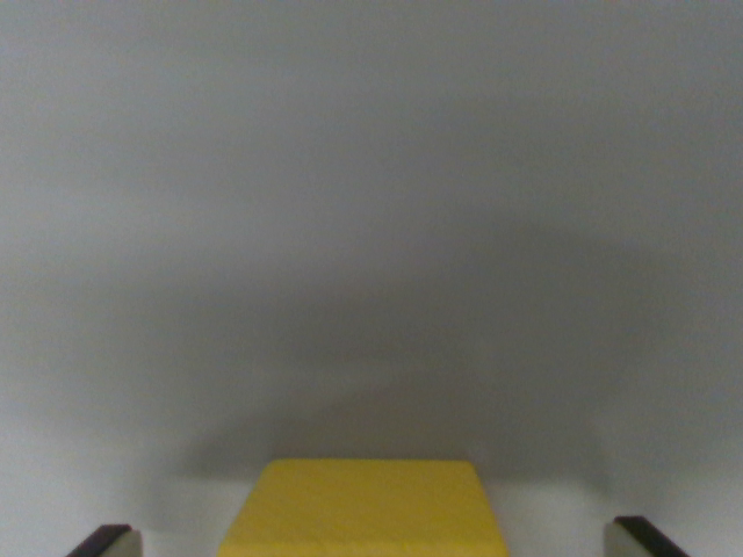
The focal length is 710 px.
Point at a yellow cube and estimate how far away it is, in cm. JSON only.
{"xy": [366, 508], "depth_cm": 11.8}
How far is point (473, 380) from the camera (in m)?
0.146
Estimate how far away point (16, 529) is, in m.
0.148
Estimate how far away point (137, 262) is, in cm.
14.4
